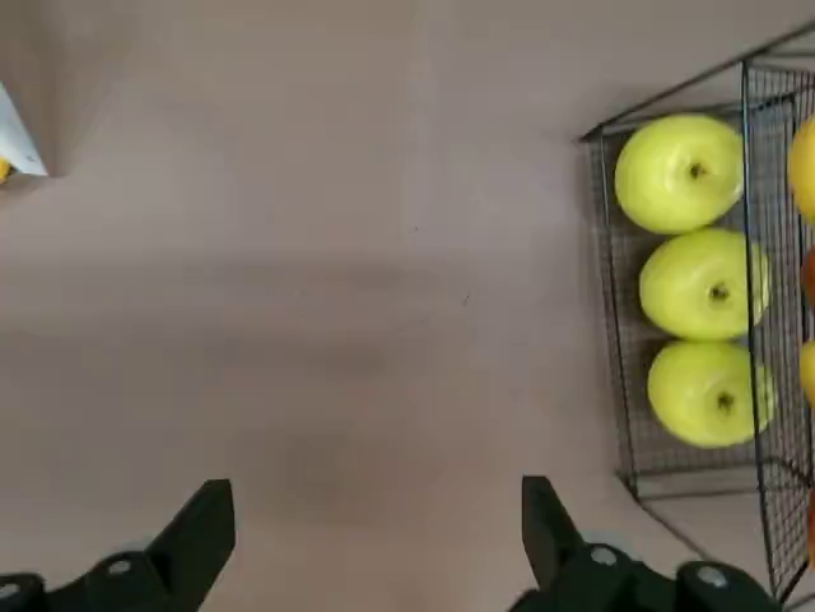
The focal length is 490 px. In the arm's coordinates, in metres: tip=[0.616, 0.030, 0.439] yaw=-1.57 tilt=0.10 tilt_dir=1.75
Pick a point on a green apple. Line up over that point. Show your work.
Green apple: pixel (678, 175)
Going straight down, the gripper lands at: (440, 306)
Offset right in the image ≈ 0.217 m
Offset up in the image ≈ 0.131 m
Image right, in the arm's axes = (cos(yaw), sin(yaw)) = (cos(-1.57), sin(-1.57)) = (0.001, -1.000)
Image up, in the arm's axes = (-sin(yaw), cos(yaw)) = (1.000, 0.001)
Move = offset right · image right + offset up · image up = 0.217 · (0.001, -1.000) + 0.131 · (1.000, 0.001) = (0.131, -0.217) m
Target = tip + move = (0.616, 0.030) + (0.131, -0.217) = (0.747, -0.187) m
Distance to move = √(0.131² + (-0.217)²) = 0.253 m
Lined up to begin with (within 0.02 m)? 0.253 ≥ 0.02, so no
